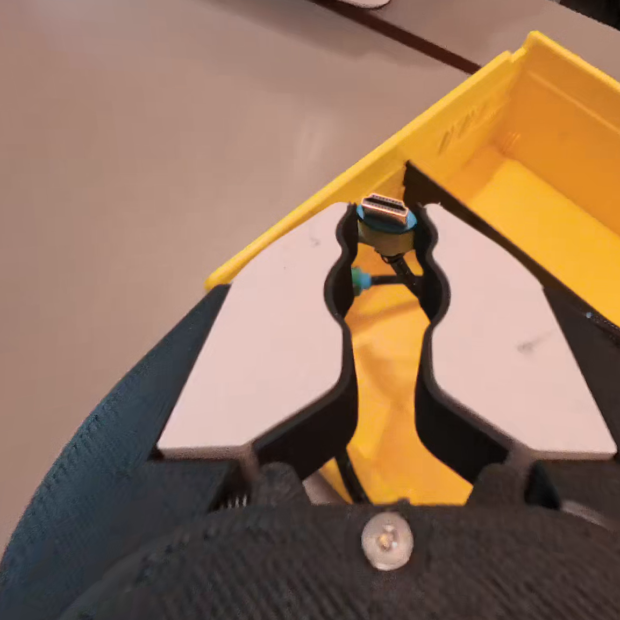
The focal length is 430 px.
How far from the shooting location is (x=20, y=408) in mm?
296

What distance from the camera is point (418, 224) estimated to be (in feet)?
0.412

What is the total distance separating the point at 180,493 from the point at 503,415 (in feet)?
0.155

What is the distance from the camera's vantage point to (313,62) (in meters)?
0.385

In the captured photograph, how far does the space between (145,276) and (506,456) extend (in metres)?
0.295

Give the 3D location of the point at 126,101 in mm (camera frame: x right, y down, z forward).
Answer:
(-150, -180, 374)

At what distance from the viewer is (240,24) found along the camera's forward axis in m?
0.404

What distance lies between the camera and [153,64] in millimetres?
387

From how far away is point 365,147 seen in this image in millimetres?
351

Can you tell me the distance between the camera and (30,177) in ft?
1.150

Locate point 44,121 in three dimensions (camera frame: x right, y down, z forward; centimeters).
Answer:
(-20.6, -15.5, 36.8)

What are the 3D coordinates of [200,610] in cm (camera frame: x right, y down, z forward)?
(-1.0, 3.0, 5.3)

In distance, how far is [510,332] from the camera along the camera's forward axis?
0.079 m

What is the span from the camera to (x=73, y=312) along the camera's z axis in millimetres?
314
